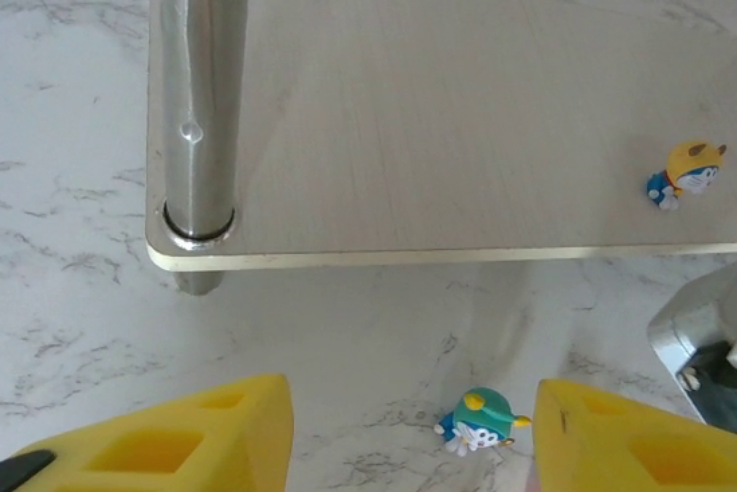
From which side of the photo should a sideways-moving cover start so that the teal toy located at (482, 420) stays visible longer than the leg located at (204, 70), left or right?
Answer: left
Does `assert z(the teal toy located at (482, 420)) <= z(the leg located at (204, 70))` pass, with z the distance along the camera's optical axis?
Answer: no
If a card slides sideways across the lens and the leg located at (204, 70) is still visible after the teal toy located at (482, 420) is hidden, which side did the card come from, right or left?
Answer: right
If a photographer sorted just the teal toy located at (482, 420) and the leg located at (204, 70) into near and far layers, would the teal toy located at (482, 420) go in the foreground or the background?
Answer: the background
